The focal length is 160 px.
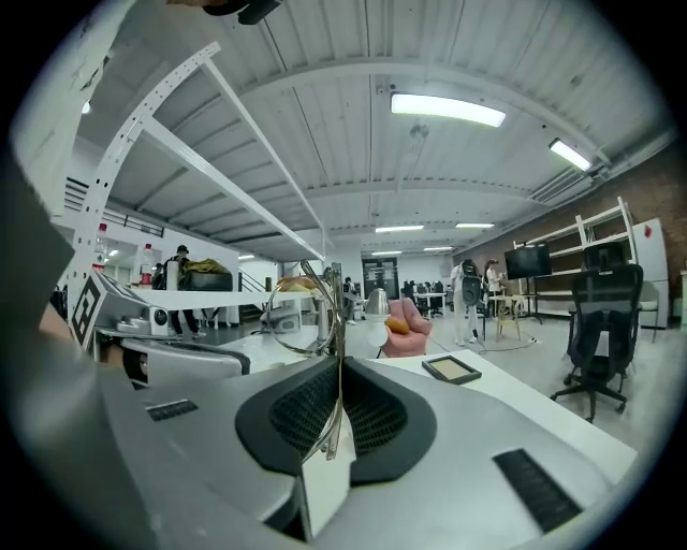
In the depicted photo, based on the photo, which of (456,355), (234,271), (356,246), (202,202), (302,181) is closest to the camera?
(456,355)

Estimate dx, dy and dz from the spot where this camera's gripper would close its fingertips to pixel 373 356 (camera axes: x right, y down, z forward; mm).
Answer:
(461, 1248, 2225)

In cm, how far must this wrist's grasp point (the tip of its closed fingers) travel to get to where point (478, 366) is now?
52.3

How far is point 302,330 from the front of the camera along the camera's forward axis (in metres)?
1.623

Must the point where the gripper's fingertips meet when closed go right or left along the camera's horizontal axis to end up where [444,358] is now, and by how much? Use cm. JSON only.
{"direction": "right", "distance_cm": 34.0}

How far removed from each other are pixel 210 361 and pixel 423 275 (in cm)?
554.6

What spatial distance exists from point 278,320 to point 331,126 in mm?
2210

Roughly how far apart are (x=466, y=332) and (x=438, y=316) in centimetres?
253.6

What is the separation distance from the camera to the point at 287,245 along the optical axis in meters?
1.309

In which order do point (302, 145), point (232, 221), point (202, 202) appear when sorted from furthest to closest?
point (302, 145) → point (232, 221) → point (202, 202)

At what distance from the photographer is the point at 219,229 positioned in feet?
2.864

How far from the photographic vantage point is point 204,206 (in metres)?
0.598

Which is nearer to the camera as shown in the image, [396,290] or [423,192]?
[423,192]

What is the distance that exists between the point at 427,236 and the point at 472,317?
9.919ft

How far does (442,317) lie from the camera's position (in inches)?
167.97

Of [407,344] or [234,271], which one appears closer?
[407,344]

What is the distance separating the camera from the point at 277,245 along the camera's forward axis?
1.292 m

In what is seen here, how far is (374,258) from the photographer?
4.875 metres

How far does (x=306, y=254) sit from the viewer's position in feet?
5.477

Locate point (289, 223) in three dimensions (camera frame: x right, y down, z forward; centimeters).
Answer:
(-65.4, -58.3, 184.0)

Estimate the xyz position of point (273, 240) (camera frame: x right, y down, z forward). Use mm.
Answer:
(-528, -243, 1141)

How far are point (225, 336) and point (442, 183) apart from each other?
4.790m

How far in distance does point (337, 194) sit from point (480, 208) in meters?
3.703

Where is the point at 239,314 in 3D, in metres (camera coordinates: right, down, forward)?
(-2.466, 0.990, 3.394)

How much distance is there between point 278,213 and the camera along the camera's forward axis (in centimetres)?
155.0

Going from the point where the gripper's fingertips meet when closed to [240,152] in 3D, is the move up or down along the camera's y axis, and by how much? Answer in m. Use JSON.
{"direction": "up", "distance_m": 0.770}
